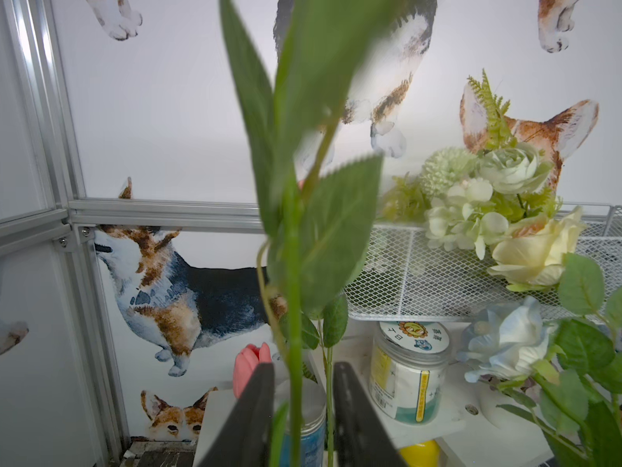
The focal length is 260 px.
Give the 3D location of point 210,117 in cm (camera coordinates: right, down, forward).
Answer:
(-14.2, -15.3, 36.1)

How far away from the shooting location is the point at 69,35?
326 millimetres

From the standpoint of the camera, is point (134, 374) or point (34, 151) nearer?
point (34, 151)

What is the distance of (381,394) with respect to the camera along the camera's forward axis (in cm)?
30.5

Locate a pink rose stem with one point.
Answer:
(294,343)

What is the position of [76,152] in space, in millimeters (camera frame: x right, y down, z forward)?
(-332, -108, 360)

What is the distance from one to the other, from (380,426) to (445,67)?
1.395 feet

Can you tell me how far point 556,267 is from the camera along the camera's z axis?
0.707ft

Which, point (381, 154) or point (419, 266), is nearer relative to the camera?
point (419, 266)

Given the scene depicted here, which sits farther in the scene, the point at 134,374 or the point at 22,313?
the point at 134,374

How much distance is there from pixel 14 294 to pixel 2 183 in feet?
0.406

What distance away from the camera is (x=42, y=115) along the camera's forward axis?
324 mm

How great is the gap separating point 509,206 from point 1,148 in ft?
1.805

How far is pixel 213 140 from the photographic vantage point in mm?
369

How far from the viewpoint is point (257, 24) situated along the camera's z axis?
0.334 m

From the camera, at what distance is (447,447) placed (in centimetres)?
35.1

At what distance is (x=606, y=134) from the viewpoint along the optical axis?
0.388 meters

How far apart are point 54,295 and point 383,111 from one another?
530 mm
